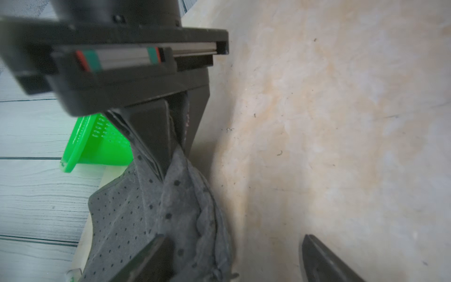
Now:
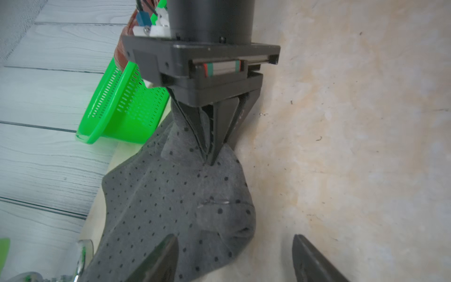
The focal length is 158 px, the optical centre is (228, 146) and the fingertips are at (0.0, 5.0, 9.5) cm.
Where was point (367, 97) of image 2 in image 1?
[322, 106]
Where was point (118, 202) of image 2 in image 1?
[103, 224]
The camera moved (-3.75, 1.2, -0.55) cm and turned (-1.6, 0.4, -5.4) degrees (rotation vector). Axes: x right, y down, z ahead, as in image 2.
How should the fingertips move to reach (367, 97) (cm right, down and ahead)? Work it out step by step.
Match in image 1: (322, 106)
Lens distortion: small
Without the rotation = (322, 106) rotated by (1.6, -0.4, 5.4) degrees = (325, 110)
Parallax in x = 325 - 367 = -42 px
Pixels from centre = 325 - 228 = 97 px
Depth = (focal length · move right - pixels from centre · move ahead) / parallax = (158 · (-3.75) - 97 · (-0.55)) / (-42) = (-592.5 - (-53.35)) / (-42) = -539.15 / (-42) = 12.8 cm
Right of the camera ≈ 11.3 cm
Down from the camera ≈ -3.8 cm
Offset = (right, down, depth) - fingertips = (11.3, -3.8, 12.8) - (0.0, 5.0, 9.5) = (11.3, -8.8, 3.3) cm
Would the fingertips close on that exact spot? no
